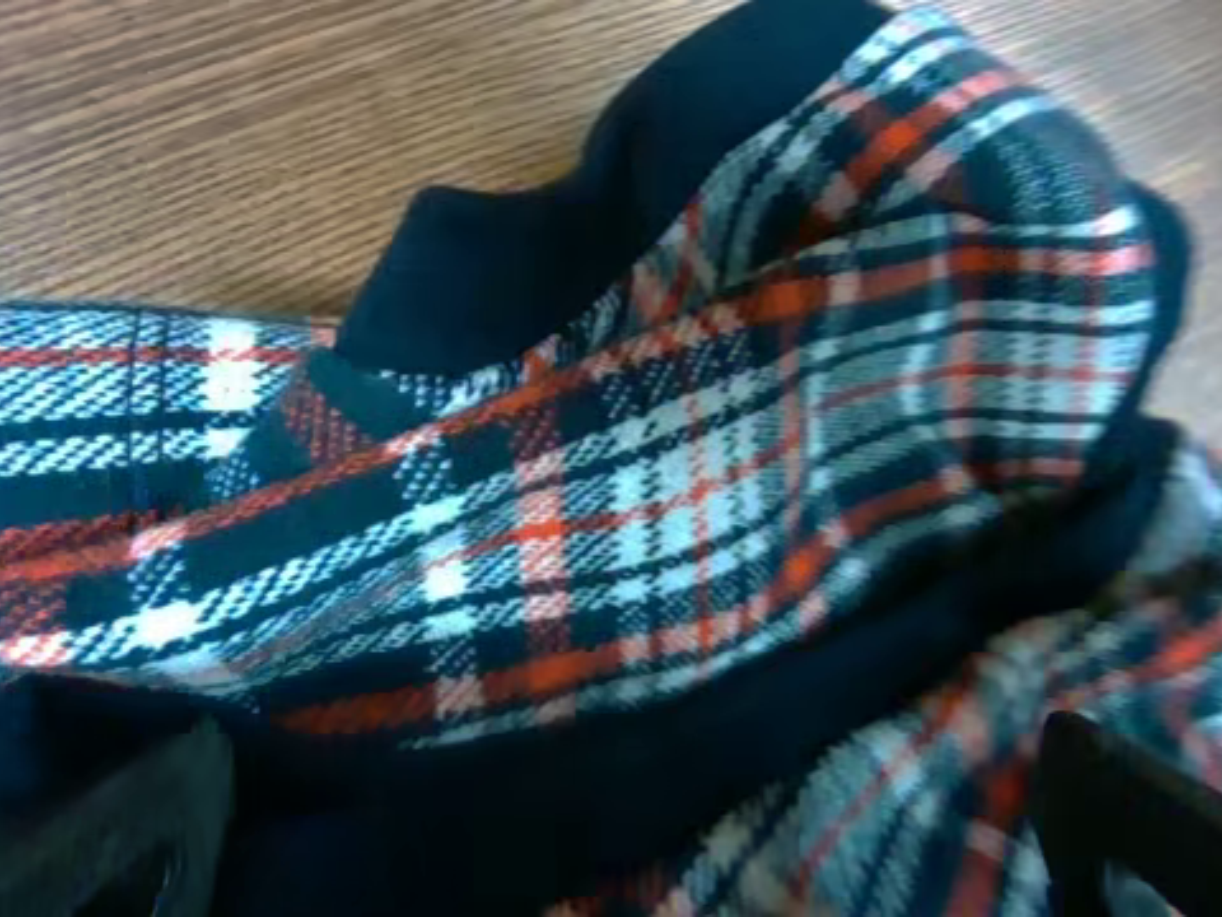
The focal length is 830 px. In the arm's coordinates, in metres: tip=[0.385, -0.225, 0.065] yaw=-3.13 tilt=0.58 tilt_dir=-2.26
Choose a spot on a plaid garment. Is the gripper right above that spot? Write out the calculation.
Plaid garment: at (525, 538)
Spot straight below the gripper: (557, 686)
Offset right in the picture ≈ -0.004 m
Offset up in the picture ≈ 0.022 m
Picture right, in the arm's axes = (cos(yaw), sin(yaw)) = (cos(-3.13), sin(-3.13)) = (-1.000, -0.012)
Picture up, in the arm's axes = (-sin(yaw), cos(yaw)) = (0.012, -1.000)
Move = offset right × picture right + offset up × picture up = -0.004 × (-1.000, -0.012) + 0.022 × (0.012, -1.000) = (0.004, -0.022) m
Goal = tip + move = (0.385, -0.225) + (0.004, -0.022) = (0.389, -0.247) m
Distance to move = √(0.004² + (-0.022)²) = 0.022 m
Lined up (within 0.02 m)? 0.022 ≥ 0.02, so no
